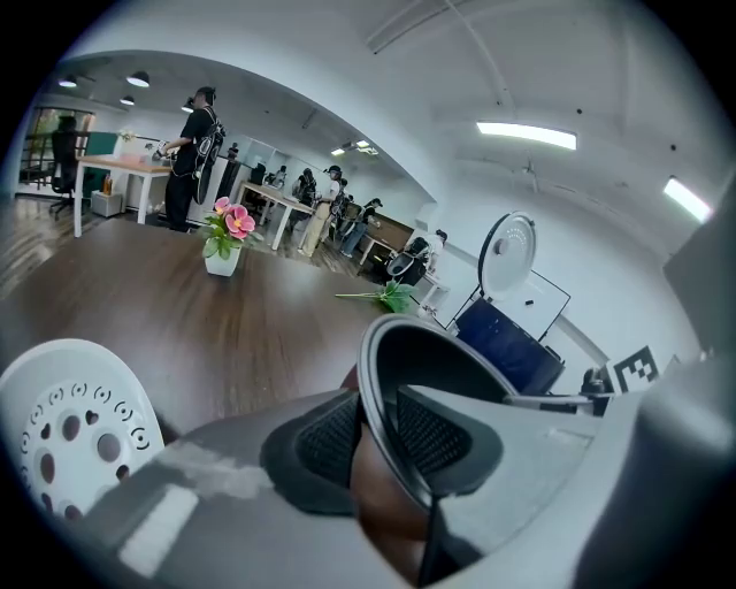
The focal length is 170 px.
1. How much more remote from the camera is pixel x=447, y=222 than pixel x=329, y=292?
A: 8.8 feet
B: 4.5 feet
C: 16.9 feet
A: 8.8 feet
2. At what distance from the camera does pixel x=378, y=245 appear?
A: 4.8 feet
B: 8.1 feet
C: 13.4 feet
C: 13.4 feet
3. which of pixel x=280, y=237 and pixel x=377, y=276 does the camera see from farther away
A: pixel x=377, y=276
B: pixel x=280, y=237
A: pixel x=377, y=276
